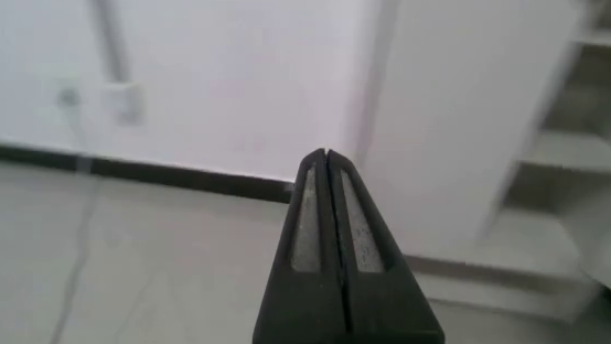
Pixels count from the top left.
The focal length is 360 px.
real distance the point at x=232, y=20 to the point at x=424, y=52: 37.1 centimeters
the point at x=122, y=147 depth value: 79.9 centimeters
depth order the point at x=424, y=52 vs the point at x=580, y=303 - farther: The point at x=580, y=303
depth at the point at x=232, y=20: 63.8 centimeters
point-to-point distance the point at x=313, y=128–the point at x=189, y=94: 26.0 centimeters
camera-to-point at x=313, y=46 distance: 64.8 centimeters
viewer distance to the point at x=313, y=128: 73.4 centimeters
